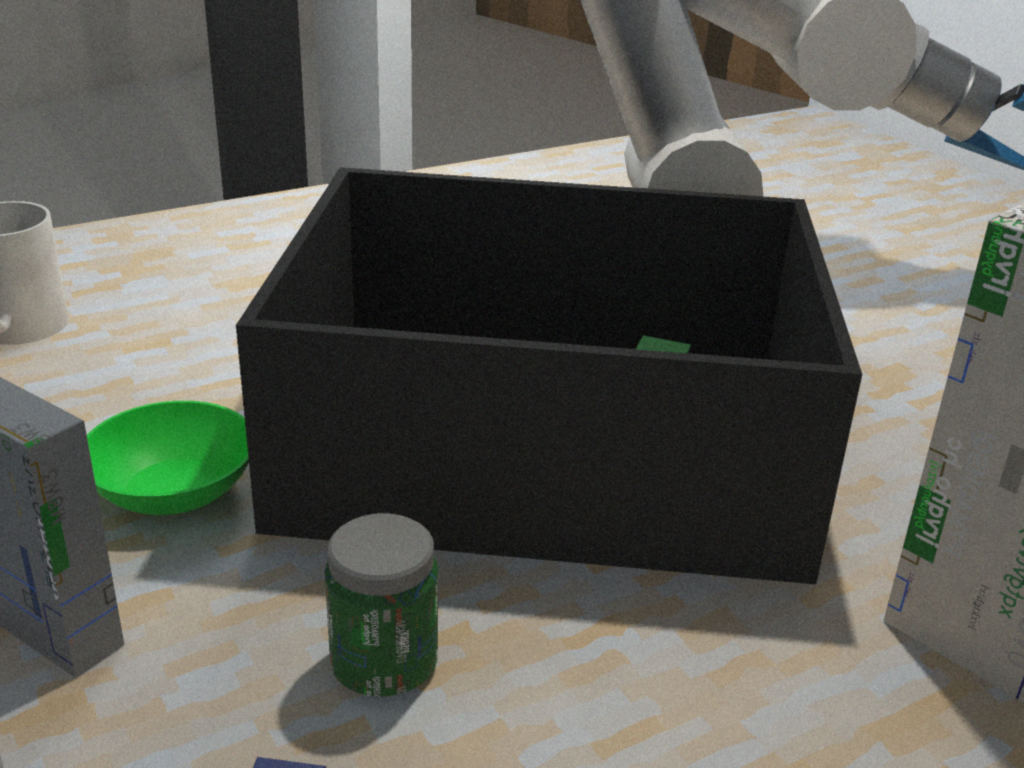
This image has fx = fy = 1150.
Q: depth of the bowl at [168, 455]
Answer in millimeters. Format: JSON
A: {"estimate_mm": 901}
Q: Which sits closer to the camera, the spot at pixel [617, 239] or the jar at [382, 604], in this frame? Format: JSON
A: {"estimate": "jar at [382, 604]"}
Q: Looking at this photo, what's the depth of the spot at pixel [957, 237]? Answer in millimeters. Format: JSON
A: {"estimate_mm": 1359}
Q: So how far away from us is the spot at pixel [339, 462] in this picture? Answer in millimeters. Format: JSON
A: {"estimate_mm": 793}
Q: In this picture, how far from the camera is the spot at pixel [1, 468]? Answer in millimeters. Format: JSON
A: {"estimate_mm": 646}
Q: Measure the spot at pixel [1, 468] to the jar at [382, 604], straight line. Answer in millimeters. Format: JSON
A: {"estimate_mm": 227}
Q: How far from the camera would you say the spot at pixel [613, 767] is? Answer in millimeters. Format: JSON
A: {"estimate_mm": 660}
